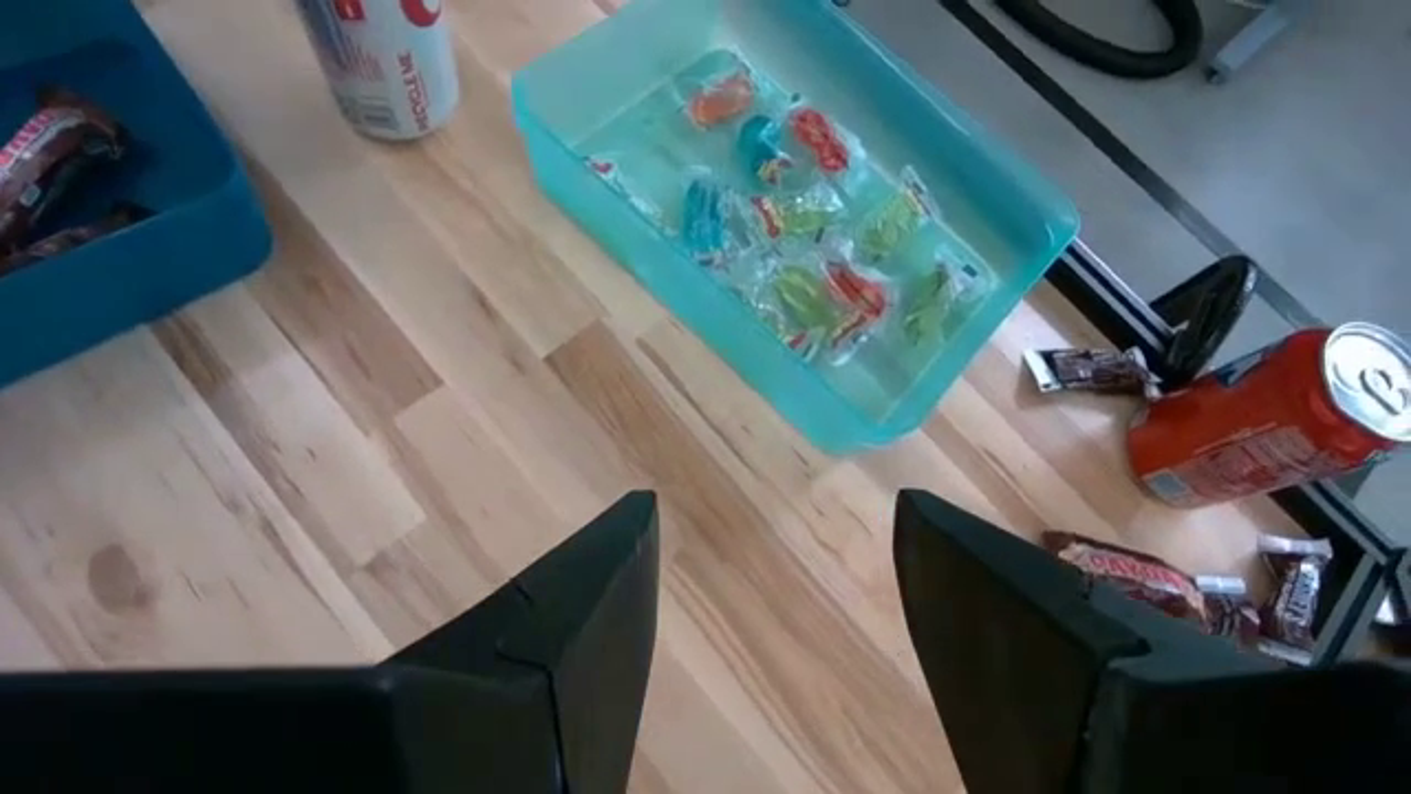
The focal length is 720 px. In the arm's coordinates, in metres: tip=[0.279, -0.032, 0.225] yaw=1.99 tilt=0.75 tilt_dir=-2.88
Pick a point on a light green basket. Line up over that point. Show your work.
Light green basket: pixel (796, 210)
Where the gripper would land: (665, 626)
Offset right in the picture ≈ 0.066 m
Offset up in the picture ≈ 0.229 m
Picture right, in the arm's axes = (cos(yaw), sin(yaw)) = (cos(1.99), sin(1.99)) = (-0.407, 0.913)
Picture up, in the arm's axes = (-sin(yaw), cos(yaw)) = (-0.913, -0.407)
Move = offset right × picture right + offset up × picture up = 0.066 × (-0.407, 0.913) + 0.229 × (-0.913, -0.407) = (-0.236, -0.033) m
New position = tip + move = (0.279, -0.032) + (-0.236, -0.033) = (0.043, -0.065) m
Length of the move = √((-0.236)² + (-0.033)²) = 0.238 m
Lined up already (within 0.02 m)? 0.238 ≥ 0.02, so no
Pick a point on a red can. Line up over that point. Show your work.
Red can: pixel (1266, 420)
Where the gripper would land: (665, 626)
Offset right in the picture ≈ 0.266 m
Offset up in the picture ≈ 0.088 m
Picture right, in the arm's axes = (cos(yaw), sin(yaw)) = (cos(1.99), sin(1.99)) = (-0.407, 0.913)
Picture up, in the arm's axes = (-sin(yaw), cos(yaw)) = (-0.913, -0.407)
Move = offset right × picture right + offset up × picture up = 0.266 × (-0.407, 0.913) + 0.088 × (-0.913, -0.407) = (-0.189, 0.207) m
New position = tip + move = (0.279, -0.032) + (-0.189, 0.207) = (0.090, 0.175) m
Length of the move = √((-0.189)² + 0.207²) = 0.280 m
Lined up already (within 0.02 m)? 0.280 ≥ 0.02, so no
